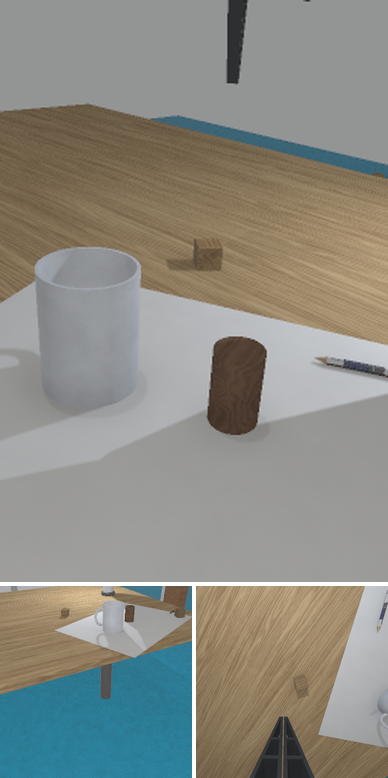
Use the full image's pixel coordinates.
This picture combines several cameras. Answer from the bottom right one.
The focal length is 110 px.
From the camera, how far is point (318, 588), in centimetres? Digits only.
28.6

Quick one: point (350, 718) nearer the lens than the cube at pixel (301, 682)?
no

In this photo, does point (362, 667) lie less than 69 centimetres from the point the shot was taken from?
yes

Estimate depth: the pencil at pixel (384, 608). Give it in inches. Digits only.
11.8

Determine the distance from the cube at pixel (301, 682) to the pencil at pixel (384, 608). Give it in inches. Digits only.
11.3

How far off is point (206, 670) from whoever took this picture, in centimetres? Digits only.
31.3

